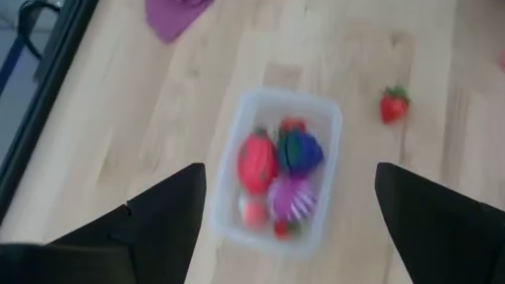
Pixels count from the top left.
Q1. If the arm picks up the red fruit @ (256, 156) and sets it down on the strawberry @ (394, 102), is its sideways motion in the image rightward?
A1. yes

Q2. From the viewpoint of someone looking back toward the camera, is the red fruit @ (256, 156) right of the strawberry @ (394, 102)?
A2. yes

